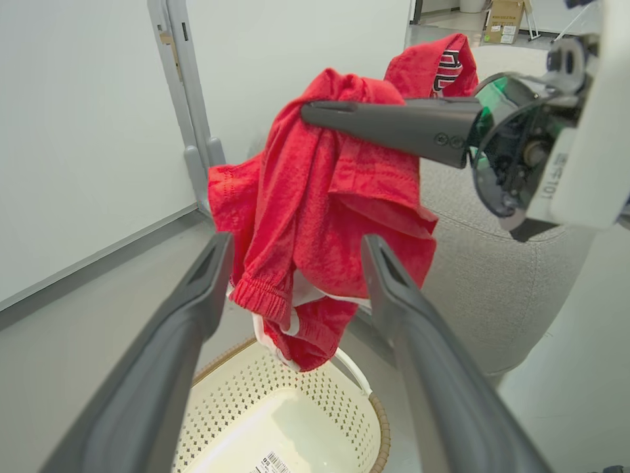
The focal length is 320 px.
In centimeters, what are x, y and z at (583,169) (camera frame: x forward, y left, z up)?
(11.1, -9.0, 2.3)

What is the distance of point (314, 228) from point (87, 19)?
65.0cm

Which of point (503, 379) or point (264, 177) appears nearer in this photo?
point (264, 177)

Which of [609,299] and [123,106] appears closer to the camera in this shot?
[123,106]

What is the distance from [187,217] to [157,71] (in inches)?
16.11

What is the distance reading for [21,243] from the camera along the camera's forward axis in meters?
0.58

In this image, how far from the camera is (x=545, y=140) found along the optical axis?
0.12 metres

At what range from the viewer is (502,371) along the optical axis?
1.534 ft

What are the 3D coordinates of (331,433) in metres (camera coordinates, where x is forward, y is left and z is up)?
(0.506, -0.026, -0.305)

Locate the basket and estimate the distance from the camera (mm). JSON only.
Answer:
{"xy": [275, 406], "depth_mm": 531}

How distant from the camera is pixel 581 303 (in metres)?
0.73

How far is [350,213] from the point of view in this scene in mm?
173

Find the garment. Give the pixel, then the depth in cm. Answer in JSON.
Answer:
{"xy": [327, 196], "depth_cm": 17.0}

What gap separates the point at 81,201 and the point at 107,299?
22.9cm

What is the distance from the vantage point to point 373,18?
3.584 ft

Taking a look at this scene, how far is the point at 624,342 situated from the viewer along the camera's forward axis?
651 mm

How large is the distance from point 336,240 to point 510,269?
299 millimetres

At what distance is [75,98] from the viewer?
1.799 feet

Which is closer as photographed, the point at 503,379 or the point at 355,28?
the point at 503,379
